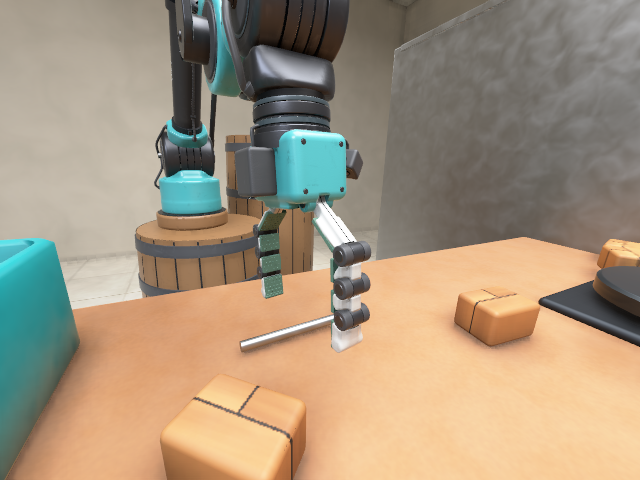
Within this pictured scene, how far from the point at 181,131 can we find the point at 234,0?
1.972 feet

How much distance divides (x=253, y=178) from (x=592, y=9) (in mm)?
1005

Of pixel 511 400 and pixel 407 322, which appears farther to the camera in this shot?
pixel 407 322

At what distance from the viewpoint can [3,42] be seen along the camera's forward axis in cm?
194.5

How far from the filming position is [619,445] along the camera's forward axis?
20.3 centimetres

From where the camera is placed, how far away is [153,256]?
680mm

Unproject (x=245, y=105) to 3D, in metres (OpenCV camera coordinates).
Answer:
(-0.751, -1.355, 2.729)

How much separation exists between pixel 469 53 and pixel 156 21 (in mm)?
2591

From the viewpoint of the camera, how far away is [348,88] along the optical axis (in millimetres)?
3147

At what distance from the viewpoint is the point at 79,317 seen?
13.46 inches

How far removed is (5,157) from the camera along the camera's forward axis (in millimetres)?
2102

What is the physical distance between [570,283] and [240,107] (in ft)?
9.564

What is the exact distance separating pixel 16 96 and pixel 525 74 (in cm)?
320.6

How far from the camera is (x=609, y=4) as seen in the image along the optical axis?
640 millimetres

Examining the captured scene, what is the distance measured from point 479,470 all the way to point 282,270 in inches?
38.16

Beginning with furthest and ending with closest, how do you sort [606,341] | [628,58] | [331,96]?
1. [628,58]
2. [606,341]
3. [331,96]

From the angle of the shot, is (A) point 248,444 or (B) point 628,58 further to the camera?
(B) point 628,58

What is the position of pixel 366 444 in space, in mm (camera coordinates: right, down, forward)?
(34, 150, 198)

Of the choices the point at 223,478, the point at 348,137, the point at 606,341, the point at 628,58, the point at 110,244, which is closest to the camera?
the point at 223,478

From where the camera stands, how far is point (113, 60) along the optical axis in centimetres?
222.0

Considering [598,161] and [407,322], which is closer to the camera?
[407,322]

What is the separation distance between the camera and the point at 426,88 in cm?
113.2

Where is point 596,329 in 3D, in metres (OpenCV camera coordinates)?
(0.355, 0.115, 0.348)
